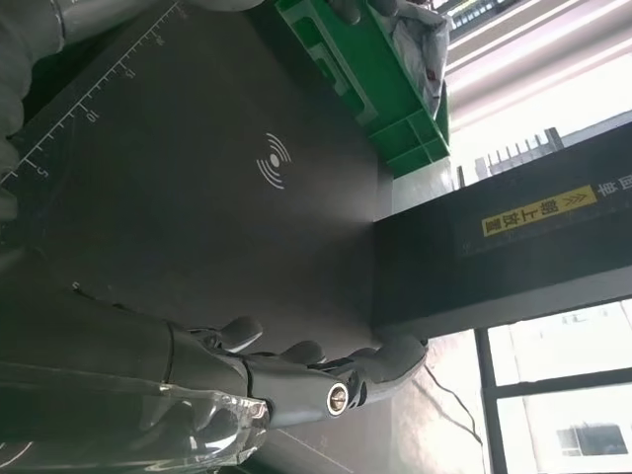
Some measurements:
**Question:** At what distance from the camera does the point at (430,109) appear? I need it in inches. Digits only.
**Answer:** 22.2

**Question:** Which is farther from the spot the photo was taken from, the point at (37,109) or the point at (387,124)?
**Answer:** point at (387,124)

**Question:** For this image, determine the depth of the point at (330,342). I need it in inches. Digits only.
**Answer:** 13.6

**Question:** In the actual world, the point at (430,109) is how far from the point at (330,342)? I need it in inches. Digits only.
**Answer:** 14.3

